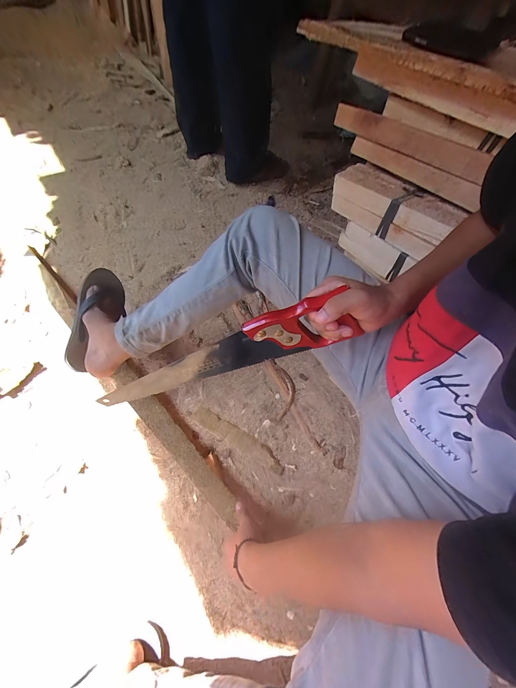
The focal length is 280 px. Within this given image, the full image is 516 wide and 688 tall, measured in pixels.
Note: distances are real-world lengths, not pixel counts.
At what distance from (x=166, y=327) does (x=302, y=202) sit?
2.548 ft

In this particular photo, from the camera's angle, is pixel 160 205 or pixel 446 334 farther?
pixel 160 205

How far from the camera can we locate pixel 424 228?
1.720 ft

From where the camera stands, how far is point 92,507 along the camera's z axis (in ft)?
1.972

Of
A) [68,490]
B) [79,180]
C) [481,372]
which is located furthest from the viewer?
[79,180]

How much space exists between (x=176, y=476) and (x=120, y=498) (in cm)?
13.8

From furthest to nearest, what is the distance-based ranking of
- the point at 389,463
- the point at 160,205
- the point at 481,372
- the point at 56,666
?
the point at 160,205 > the point at 56,666 > the point at 389,463 > the point at 481,372

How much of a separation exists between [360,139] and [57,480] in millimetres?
1024

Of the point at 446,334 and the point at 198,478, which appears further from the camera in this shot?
the point at 198,478

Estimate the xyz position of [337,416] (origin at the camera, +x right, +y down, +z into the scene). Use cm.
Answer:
(18.2, 16.6, 63.6)

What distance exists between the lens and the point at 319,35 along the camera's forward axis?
1.837 feet

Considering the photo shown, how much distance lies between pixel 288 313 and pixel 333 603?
29.5 centimetres

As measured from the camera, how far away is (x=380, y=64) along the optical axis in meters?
0.525

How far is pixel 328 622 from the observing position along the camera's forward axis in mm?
282

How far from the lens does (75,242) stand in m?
0.930

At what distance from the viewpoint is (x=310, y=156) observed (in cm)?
115.4

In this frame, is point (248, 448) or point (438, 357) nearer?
point (438, 357)

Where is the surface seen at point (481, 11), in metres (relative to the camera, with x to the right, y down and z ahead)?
(0.603, -0.895, 0.743)

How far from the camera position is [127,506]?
0.612 m

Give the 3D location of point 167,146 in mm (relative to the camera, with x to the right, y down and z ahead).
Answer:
(-389, -849, 1188)

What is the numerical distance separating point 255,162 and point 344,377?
99.4 cm

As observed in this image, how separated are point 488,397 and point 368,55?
66.4 cm

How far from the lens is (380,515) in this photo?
12.55 inches
